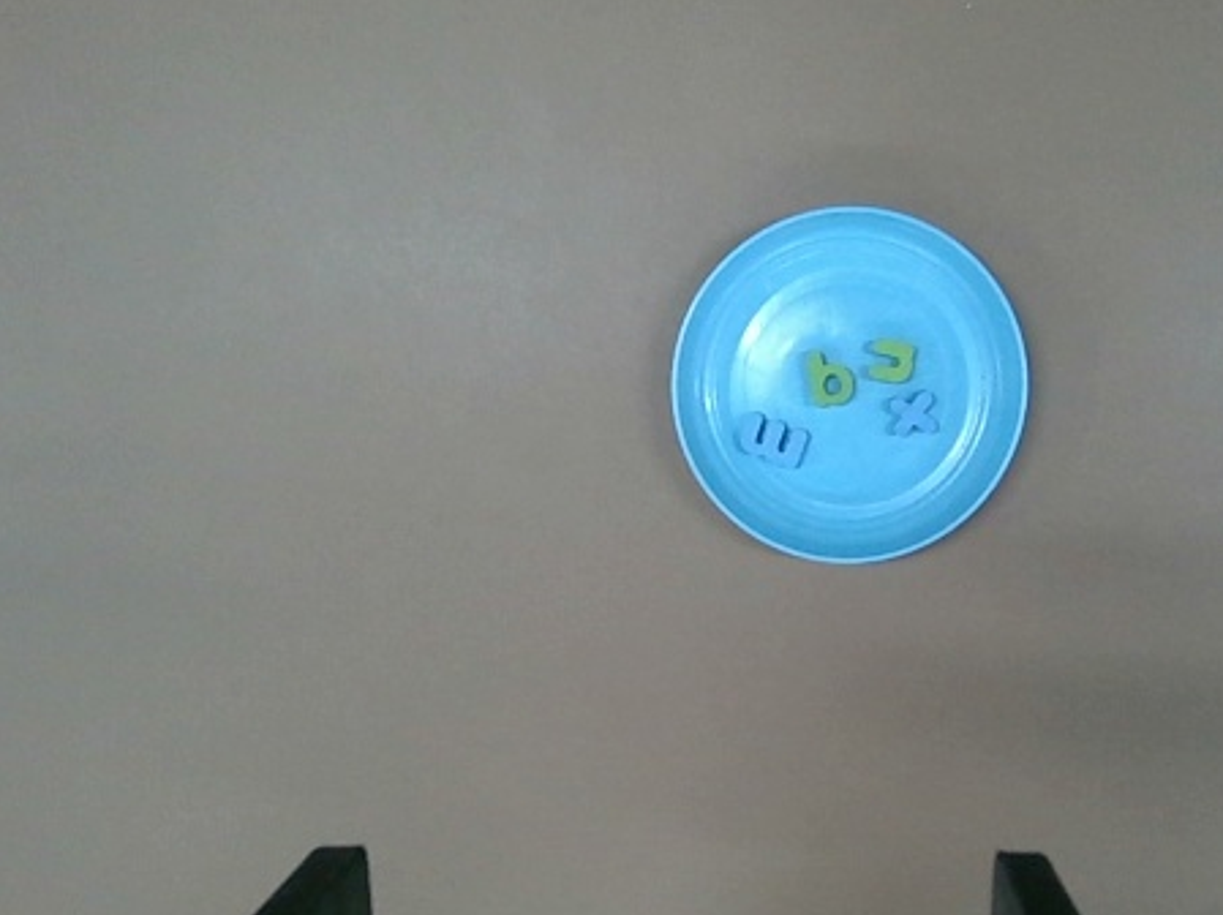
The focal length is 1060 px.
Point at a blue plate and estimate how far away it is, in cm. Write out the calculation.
Position in the image: (973, 284)
Opposite edges: (671, 385), (1028, 385)
Size in pixels = 1028 - 671 = 357 px
True size ≈ 20.1 cm
Depth = focal length × true size / size in pixels = 1060 × 20.1 / 357 = 59.7 cm
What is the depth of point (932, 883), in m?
0.649
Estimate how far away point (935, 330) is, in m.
0.603
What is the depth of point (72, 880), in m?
0.689
